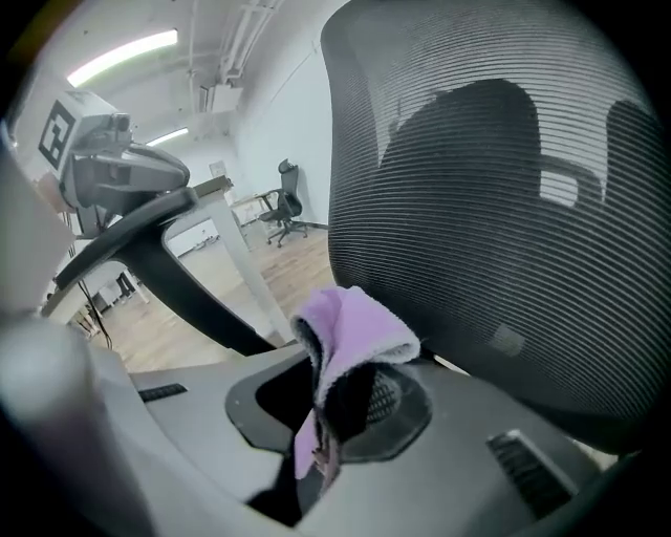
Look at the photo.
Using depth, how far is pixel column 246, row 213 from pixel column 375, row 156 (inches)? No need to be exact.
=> 153
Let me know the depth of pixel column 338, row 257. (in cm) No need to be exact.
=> 22
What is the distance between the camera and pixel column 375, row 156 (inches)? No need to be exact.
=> 5
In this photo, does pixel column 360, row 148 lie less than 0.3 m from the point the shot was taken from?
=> Yes.
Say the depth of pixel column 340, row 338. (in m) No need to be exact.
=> 0.09
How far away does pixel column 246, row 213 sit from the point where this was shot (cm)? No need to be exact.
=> 326
